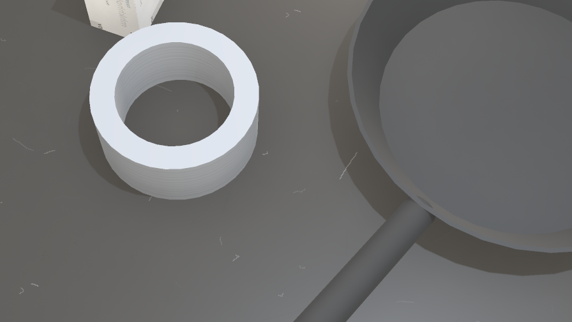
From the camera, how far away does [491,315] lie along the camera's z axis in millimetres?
551

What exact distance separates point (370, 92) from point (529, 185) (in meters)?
0.124

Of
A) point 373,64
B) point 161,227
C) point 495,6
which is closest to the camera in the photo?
point 161,227

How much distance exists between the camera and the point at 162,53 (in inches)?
22.83

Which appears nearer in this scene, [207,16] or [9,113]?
[9,113]

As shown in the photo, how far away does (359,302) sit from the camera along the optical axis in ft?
1.628

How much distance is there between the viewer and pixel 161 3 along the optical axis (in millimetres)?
637

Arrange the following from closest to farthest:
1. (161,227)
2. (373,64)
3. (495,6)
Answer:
(161,227) → (373,64) → (495,6)

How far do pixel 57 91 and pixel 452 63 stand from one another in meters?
0.280

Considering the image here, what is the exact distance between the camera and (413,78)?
2.029ft

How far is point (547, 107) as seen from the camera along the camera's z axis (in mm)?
614

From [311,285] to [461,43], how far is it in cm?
21.4

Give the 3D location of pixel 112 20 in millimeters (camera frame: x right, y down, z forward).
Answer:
(-121, -99, 610)

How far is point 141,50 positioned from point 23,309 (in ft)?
0.587

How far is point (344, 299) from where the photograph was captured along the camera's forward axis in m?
0.489

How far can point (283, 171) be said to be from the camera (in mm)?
587

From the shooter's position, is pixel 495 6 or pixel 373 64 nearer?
pixel 373 64

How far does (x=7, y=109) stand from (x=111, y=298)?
0.509 feet

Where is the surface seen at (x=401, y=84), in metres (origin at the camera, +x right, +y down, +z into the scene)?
(0.082, -0.054, 0.616)

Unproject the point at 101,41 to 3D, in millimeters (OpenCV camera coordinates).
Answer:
(-132, -85, 624)

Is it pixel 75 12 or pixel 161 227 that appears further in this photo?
pixel 75 12

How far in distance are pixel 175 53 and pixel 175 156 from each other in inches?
3.30

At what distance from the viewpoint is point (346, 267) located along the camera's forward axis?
0.505m
